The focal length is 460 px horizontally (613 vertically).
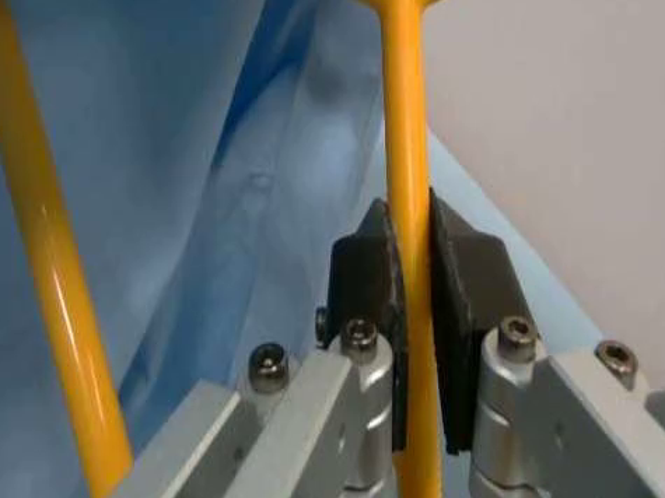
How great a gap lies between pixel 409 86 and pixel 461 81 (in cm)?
50.4

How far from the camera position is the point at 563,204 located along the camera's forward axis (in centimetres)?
57.8

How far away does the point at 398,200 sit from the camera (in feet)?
0.393

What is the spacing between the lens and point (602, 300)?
0.587 meters

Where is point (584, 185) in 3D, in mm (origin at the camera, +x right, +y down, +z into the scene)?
(326, -62, 563)

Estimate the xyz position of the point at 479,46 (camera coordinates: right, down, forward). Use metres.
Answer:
(0.188, -0.194, 0.564)

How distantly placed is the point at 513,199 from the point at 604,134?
0.409 ft

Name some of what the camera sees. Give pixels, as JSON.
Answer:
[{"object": "shirt", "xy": [174, 80]}]

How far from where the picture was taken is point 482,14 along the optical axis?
0.552 m

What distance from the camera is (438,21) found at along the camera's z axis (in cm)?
56.6

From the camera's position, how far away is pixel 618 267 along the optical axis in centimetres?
57.0

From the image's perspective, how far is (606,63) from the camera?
518 mm

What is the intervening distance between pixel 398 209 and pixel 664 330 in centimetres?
61.5

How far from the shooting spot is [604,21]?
1.664 ft

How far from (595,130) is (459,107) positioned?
170 mm
